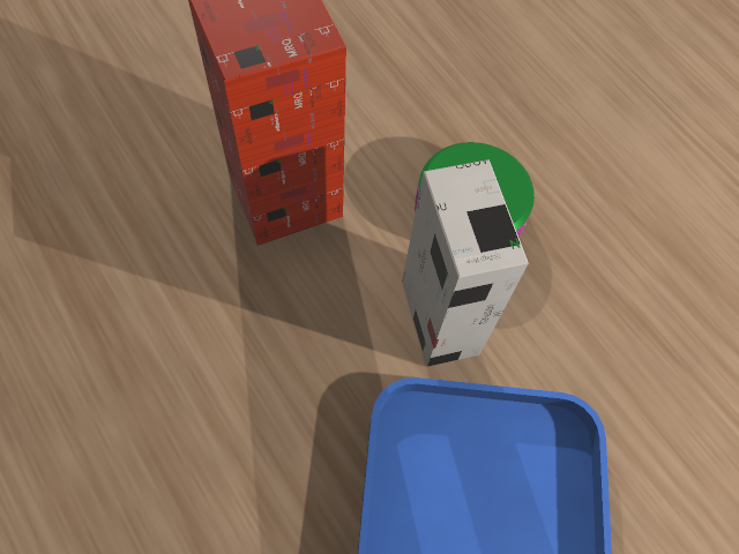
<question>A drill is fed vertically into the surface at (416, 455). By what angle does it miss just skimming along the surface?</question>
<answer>Roughly 90 deg</answer>
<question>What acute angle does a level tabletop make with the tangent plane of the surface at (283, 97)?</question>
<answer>Roughly 90 deg</answer>
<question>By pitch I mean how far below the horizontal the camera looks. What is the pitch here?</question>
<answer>Roughly 64 deg</answer>
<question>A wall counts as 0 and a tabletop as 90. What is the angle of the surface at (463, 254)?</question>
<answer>Roughly 90 deg</answer>
